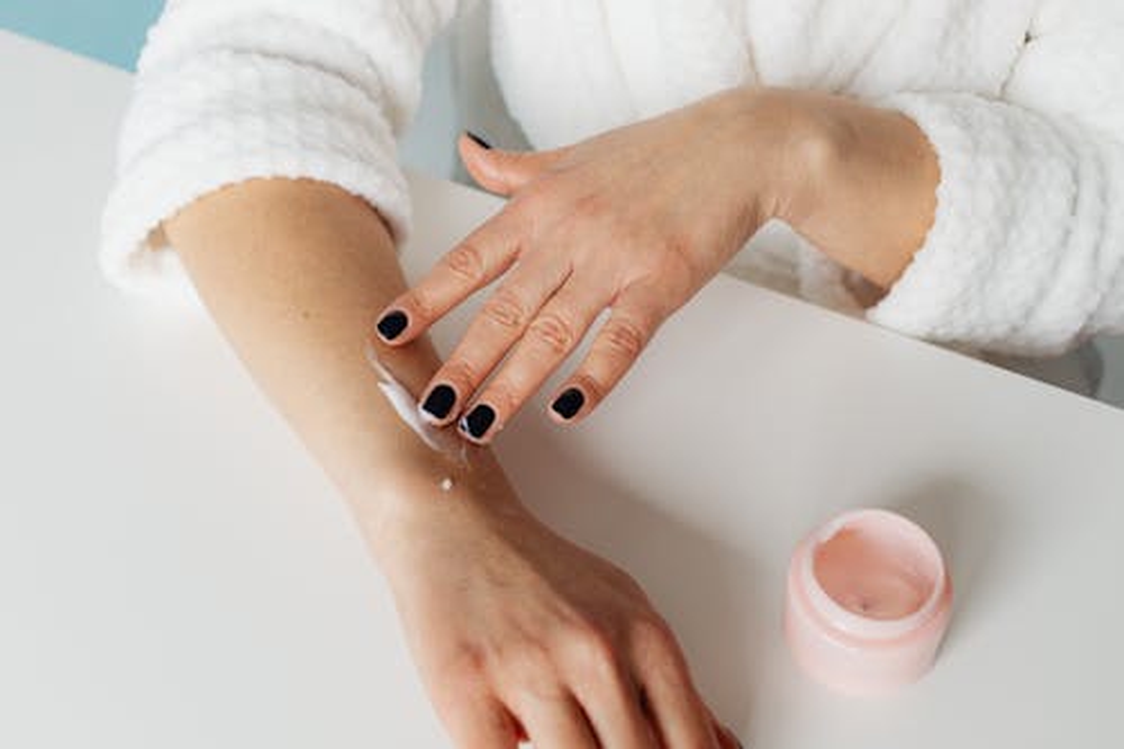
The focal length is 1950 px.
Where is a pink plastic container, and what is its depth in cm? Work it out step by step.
Position in the image: (866, 603)
Edges: (850, 693), (882, 511)
Apparent span = √((882 - 850)² + (693 - 511)²) = 185 px
Physical span ≈ 7.3 cm
Depth = focal length · physical span / apparent span = 1950 · 7.3 / 185 = 76.9 cm
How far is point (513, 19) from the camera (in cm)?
102.9
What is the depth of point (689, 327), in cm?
89.1
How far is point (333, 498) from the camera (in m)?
0.84
